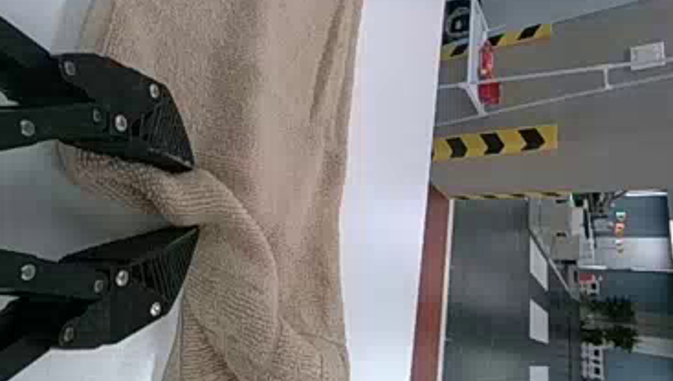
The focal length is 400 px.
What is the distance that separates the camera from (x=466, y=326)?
333.7 centimetres

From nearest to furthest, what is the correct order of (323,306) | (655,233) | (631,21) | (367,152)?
(323,306) < (367,152) < (631,21) < (655,233)

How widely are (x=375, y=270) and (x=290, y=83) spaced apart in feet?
0.609

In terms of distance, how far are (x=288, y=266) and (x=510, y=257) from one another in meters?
5.243

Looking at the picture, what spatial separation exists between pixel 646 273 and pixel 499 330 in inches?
418.13

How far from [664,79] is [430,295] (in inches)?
67.70

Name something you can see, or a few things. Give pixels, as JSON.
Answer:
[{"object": "towel", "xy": [237, 228]}]

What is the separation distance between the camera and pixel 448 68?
240.7cm

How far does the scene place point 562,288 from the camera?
9364 millimetres

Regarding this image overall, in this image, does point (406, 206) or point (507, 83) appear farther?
point (507, 83)

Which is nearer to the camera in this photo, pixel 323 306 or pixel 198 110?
pixel 198 110

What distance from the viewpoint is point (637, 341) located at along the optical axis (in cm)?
1184.0

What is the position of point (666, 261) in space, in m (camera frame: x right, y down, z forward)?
(9.325, 2.000, 11.309)

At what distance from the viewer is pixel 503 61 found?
7.303 feet

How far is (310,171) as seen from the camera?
0.305 m

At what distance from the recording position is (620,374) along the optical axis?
12122mm

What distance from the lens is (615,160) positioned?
2048 mm

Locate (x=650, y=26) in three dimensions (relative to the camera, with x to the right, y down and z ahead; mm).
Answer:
(1453, -761, 1877)
